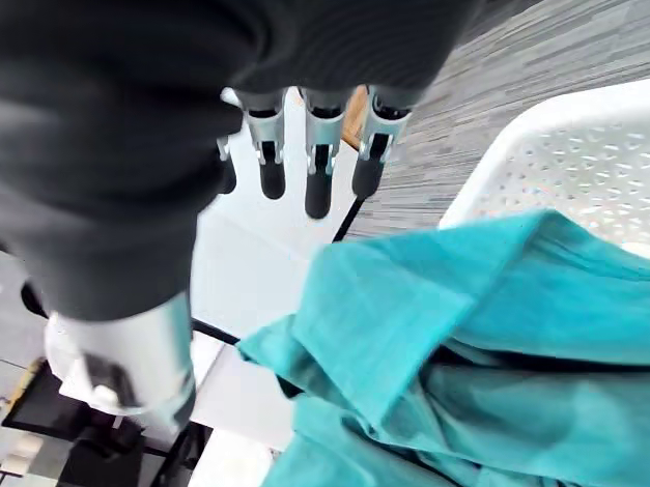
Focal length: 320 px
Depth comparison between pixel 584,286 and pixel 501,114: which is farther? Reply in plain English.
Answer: It's pixel 501,114.
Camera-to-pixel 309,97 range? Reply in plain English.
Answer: Approximately 141 mm.
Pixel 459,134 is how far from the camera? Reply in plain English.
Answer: It's roughly 1078 mm from the lens.
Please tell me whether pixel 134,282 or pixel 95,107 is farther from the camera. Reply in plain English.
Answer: Pixel 134,282 is the farther one.
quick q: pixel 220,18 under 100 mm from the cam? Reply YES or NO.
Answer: YES
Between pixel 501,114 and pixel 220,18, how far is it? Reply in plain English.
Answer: My estimate is 1100 mm.
